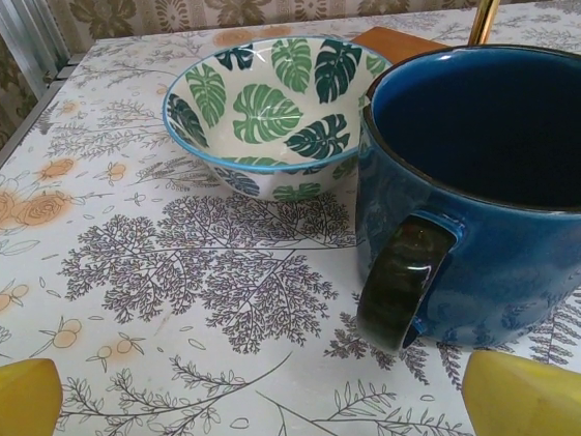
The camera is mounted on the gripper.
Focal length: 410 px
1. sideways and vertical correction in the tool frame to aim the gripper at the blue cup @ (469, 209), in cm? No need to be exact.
right: 5; up: 3
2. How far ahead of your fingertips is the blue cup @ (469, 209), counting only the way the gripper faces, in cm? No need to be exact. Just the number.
3
